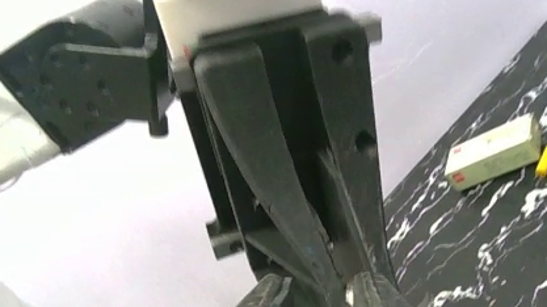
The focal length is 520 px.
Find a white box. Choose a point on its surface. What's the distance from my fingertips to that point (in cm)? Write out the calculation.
Where the fingertips would meet: at (305, 275), depth ≈ 14.9 cm
White box: at (506, 147), depth ≈ 59.1 cm
Ahead = object depth − fingertip depth = 59.1 − 14.9 = 44.2 cm
Right of the fingertips ≈ 20.7 cm
Down from the fingertips ≈ -9.7 cm
Distance = √(ahead² + right² + down²) = √(44.2² + 20.7² + (-9.7)²) = 49.8 cm
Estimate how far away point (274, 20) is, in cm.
18.5
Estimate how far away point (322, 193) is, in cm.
20.6
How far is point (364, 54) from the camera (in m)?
0.178
